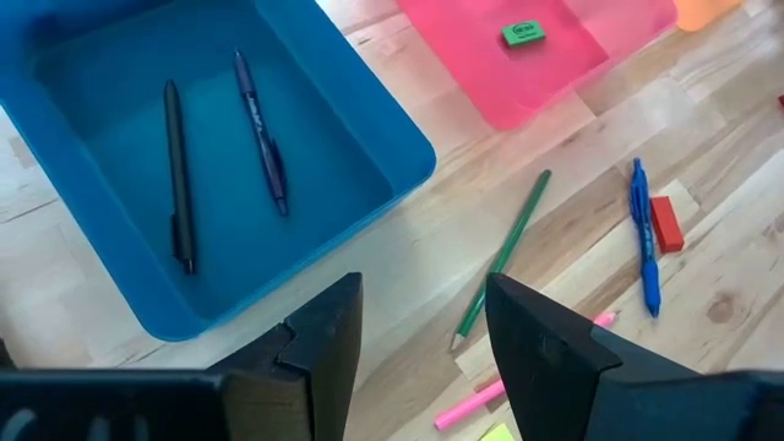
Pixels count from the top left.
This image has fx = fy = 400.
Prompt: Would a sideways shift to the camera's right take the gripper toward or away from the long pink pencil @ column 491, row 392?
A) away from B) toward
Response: B

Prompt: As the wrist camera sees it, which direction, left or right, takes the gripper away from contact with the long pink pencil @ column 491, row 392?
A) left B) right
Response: A

